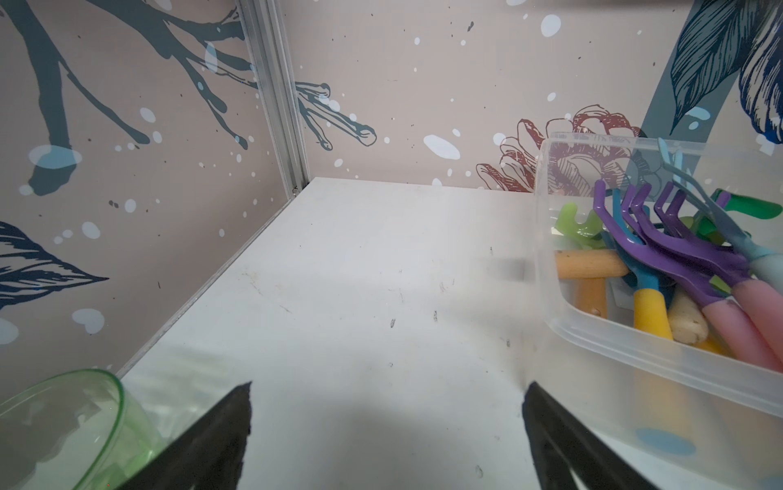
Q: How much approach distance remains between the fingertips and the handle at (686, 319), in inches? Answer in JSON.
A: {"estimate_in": 3.4}
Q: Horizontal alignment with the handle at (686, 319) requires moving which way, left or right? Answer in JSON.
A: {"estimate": "right"}
